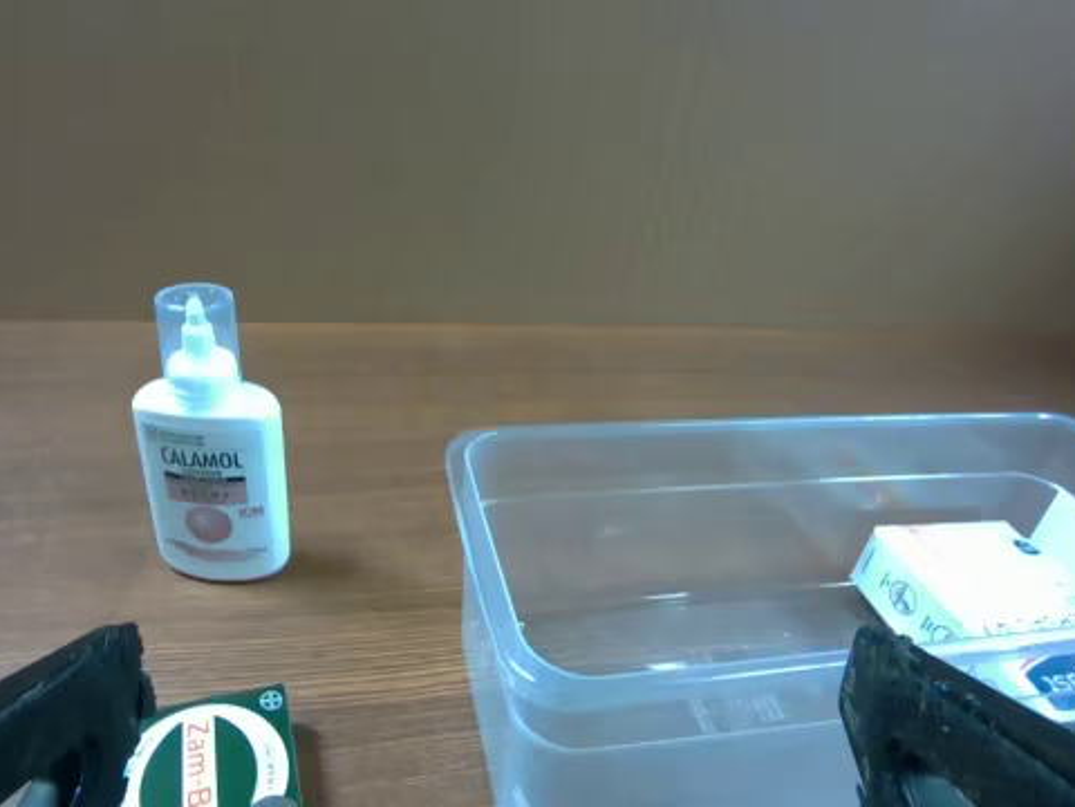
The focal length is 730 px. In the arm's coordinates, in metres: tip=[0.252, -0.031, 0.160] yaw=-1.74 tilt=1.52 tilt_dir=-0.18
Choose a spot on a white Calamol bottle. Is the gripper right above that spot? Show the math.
White Calamol bottle: at (207, 415)
Going straight down, the gripper lands: below the picture
Error right in the picture ≈ -0.110 m
Error up in the picture ≈ 0.188 m
Picture right, in the arm's axes = (cos(yaw), sin(yaw)) = (cos(-1.74), sin(-1.74)) = (-0.168, -0.986)
Picture up, in the arm's axes = (-sin(yaw), cos(yaw)) = (0.986, -0.168)
Move = error right × picture right + error up × picture up = -0.110 × (-0.168, -0.986) + 0.188 × (0.986, -0.168) = (0.204, 0.077) m
New position = tip + move = (0.252, -0.031) + (0.204, 0.077) = (0.456, 0.046) m
Distance to move = √(0.204² + 0.077²) = 0.218 m
Lined up (within 0.02 m)? 0.218 ≥ 0.02, so no
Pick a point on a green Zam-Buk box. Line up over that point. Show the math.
Green Zam-Buk box: at (216, 754)
Going straight down, the gripper lands: below the picture
Error right in the picture ≈ -0.078 m
Error up in the picture ≈ 0.085 m
Picture right, in the arm's axes = (cos(yaw), sin(yaw)) = (cos(-1.74), sin(-1.74)) = (-0.168, -0.986)
Picture up, in the arm's axes = (-sin(yaw), cos(yaw)) = (0.986, -0.168)
Move = error right × picture right + error up × picture up = -0.078 × (-0.168, -0.986) + 0.085 × (0.986, -0.168) = (0.097, 0.063) m
New position = tip + move = (0.252, -0.031) + (0.097, 0.063) = (0.349, 0.032) m
Distance to move = √(0.097² + 0.063²) = 0.116 m
Lined up already (within 0.02 m)? 0.116 ≥ 0.02, so no
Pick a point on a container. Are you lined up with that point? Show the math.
Container: at (664, 536)
Going straight down, the gripper lands: below the picture
Error right in the picture ≈ 0.091 m
Error up in the picture ≈ 0.200 m
Picture right, in the arm's axes = (cos(yaw), sin(yaw)) = (cos(-1.74), sin(-1.74)) = (-0.168, -0.986)
Picture up, in the arm's axes = (-sin(yaw), cos(yaw)) = (0.986, -0.168)
Move = error right × picture right + error up × picture up = 0.091 × (-0.168, -0.986) + 0.200 × (0.986, -0.168) = (0.182, -0.123) m
New position = tip + move = (0.252, -0.031) + (0.182, -0.123) = (0.434, -0.154) m
Distance to move = √(0.182² + (-0.123)²) = 0.220 m
Lined up (within 0.02 m)? 0.220 ≥ 0.02, so no
